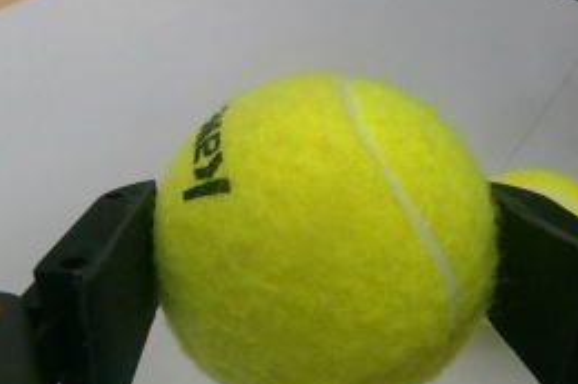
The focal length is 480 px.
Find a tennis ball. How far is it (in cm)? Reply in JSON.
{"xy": [327, 227], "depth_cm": 7.7}
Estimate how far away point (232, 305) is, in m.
0.084
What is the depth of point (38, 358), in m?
0.073
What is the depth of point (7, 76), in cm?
26.6
